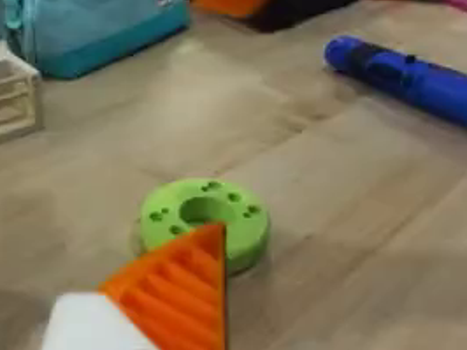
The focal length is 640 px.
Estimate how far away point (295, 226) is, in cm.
47.2
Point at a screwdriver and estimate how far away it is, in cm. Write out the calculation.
Pixel: (455, 95)
Edges: (421, 107), (435, 66)
Span in pixels = sqrt((435 - 421)**2 + (107 - 66)**2) = 43 px
Physical span ~ 4.2 cm
Distance = focal length * physical span / span in pixels = 640 * 4.2 / 43 = 62.5 cm
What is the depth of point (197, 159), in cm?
52.8
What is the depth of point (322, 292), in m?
0.418
